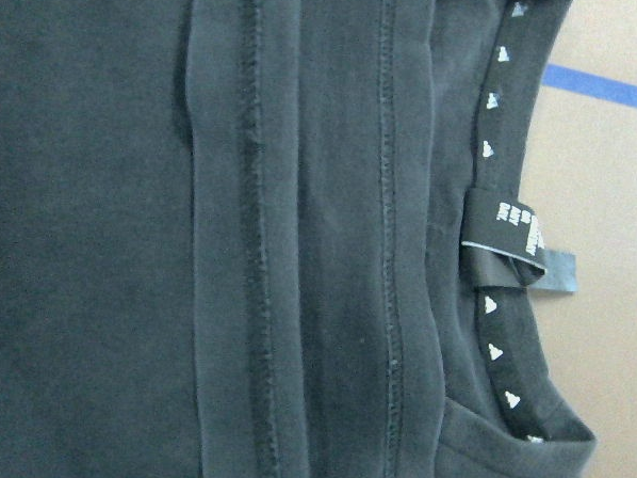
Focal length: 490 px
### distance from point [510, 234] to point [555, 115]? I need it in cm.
6.3 cm

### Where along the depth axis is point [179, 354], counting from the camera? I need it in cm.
14.4 cm

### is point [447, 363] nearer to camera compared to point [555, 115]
Yes

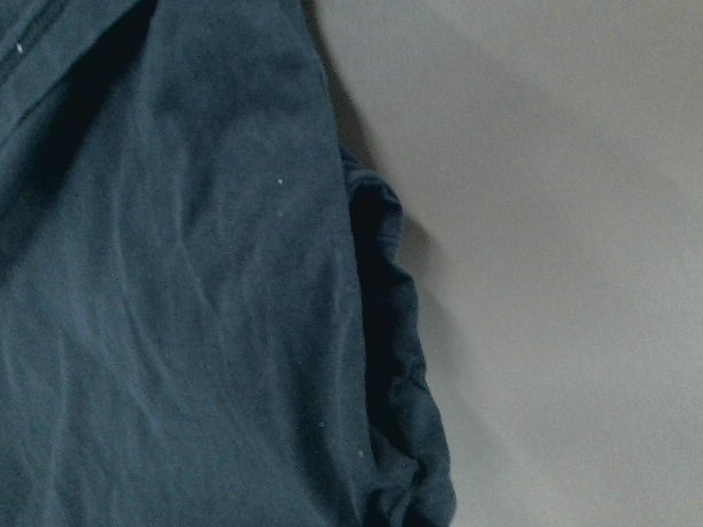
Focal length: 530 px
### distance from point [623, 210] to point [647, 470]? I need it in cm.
10.8 cm

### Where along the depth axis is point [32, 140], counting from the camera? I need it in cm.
23.0 cm

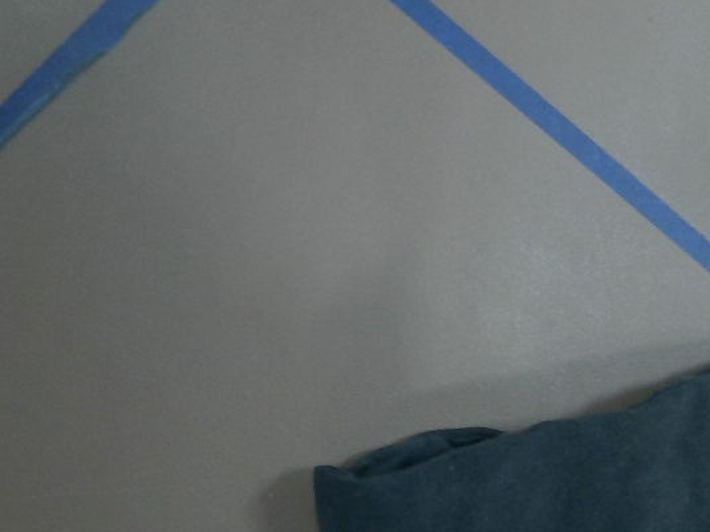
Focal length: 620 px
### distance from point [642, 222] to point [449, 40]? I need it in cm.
9.3 cm

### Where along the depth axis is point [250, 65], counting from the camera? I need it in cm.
18.5 cm

